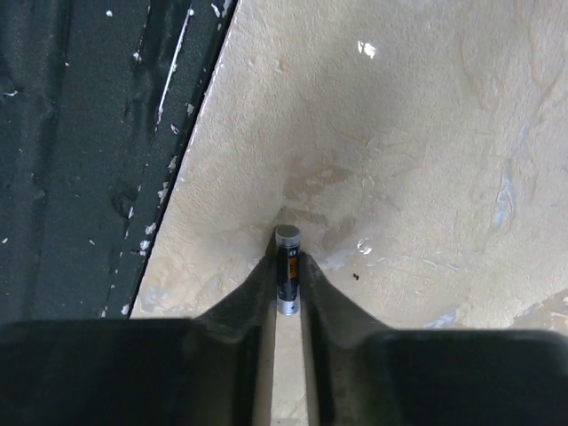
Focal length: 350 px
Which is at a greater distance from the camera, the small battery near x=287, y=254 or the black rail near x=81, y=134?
The small battery.
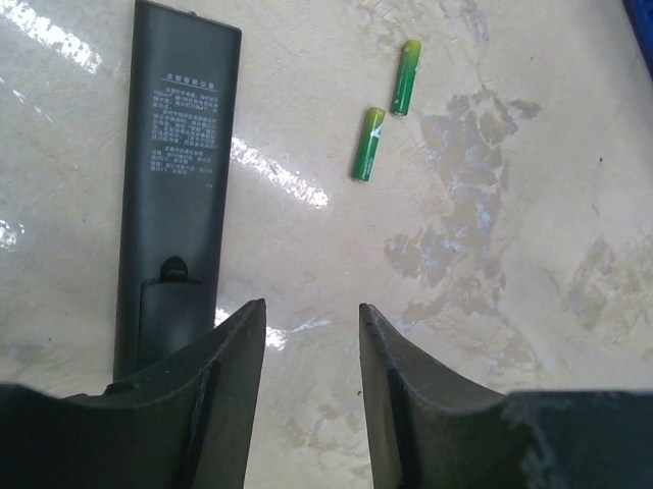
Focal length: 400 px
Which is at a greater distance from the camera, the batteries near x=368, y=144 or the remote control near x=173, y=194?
The batteries.
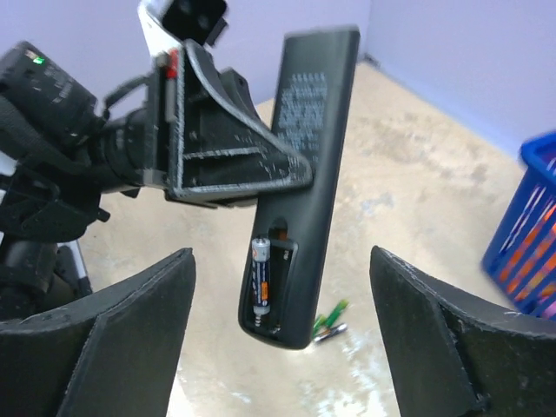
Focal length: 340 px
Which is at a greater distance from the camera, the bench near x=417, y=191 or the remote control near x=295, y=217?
The bench.
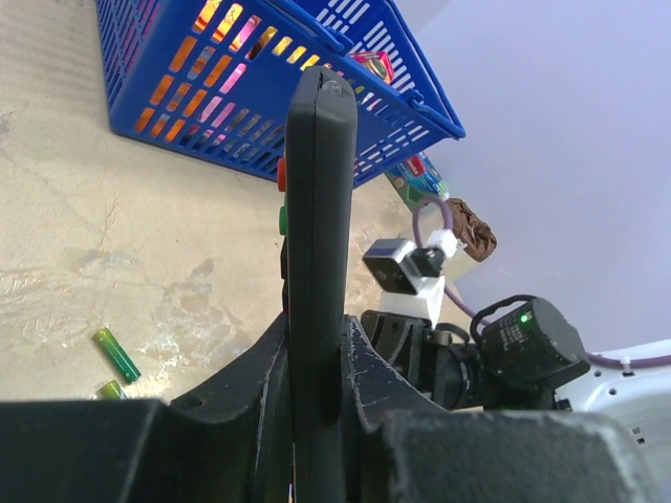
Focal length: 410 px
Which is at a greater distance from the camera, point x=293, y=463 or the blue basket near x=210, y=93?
The blue basket near x=210, y=93.
